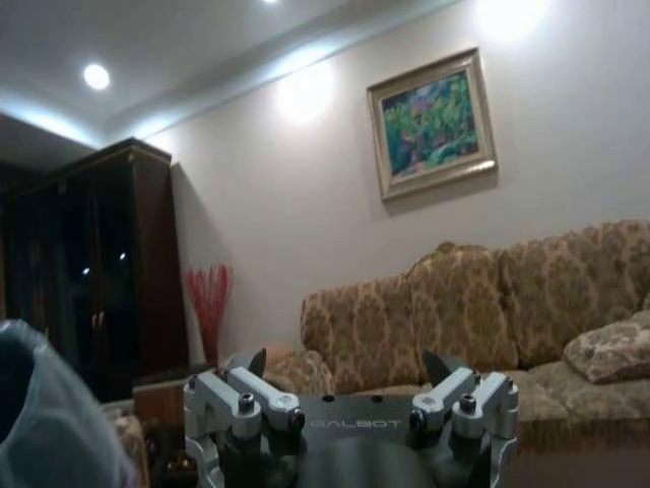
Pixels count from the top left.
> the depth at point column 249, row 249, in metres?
Around 2.72 metres.
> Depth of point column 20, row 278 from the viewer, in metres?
Close to 2.88 metres.
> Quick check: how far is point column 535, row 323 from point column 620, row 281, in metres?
Close to 0.43 metres.
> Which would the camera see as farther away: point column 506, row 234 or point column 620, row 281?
Point column 506, row 234 is the more distant one.
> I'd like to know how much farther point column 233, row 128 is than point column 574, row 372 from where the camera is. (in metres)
Looks like 1.33 metres.
